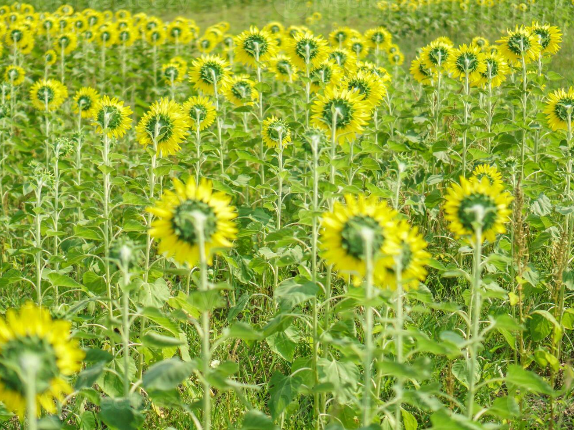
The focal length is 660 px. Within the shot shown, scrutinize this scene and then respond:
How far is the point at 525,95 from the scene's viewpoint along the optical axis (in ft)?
12.7

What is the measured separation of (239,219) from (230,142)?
44.3 inches

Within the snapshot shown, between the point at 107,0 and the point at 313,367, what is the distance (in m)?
16.7

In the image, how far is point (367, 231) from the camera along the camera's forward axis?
4.86ft

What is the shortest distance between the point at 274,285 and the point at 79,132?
1.23m

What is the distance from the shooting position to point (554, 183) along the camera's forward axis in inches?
145

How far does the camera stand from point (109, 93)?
22.6 feet

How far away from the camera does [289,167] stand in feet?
13.3

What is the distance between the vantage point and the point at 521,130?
12.1 ft

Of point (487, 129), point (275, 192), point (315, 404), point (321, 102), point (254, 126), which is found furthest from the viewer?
point (254, 126)

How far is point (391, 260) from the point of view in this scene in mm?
1672

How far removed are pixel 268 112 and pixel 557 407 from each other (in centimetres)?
395

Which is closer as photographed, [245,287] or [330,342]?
[330,342]

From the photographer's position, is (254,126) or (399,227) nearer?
(399,227)

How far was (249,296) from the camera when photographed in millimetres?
2508

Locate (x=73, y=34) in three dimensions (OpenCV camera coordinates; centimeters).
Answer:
(-219, -185, 673)

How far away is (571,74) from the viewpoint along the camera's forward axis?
548 cm

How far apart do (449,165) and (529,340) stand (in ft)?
4.96

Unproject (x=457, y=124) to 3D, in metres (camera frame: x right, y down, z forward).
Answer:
(0.90, -0.47, 3.52)

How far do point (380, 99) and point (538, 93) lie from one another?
0.86 meters

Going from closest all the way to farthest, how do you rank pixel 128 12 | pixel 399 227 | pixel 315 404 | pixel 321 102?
1. pixel 399 227
2. pixel 315 404
3. pixel 321 102
4. pixel 128 12

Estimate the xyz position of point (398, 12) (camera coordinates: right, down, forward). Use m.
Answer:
(2.02, -3.67, 12.07)
